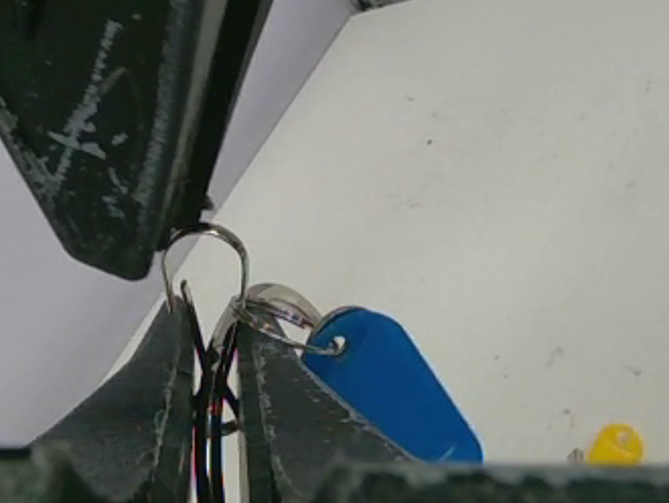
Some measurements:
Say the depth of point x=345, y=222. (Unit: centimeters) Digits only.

71.2

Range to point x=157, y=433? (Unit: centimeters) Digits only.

8.4

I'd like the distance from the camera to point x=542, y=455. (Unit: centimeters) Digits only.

45.8

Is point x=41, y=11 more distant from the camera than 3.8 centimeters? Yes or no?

Yes

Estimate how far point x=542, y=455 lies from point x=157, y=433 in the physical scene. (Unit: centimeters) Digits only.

40.6

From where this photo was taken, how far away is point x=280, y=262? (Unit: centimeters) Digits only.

73.4

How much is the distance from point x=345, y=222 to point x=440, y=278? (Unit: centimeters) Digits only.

14.4

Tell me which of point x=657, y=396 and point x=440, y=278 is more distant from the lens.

point x=440, y=278

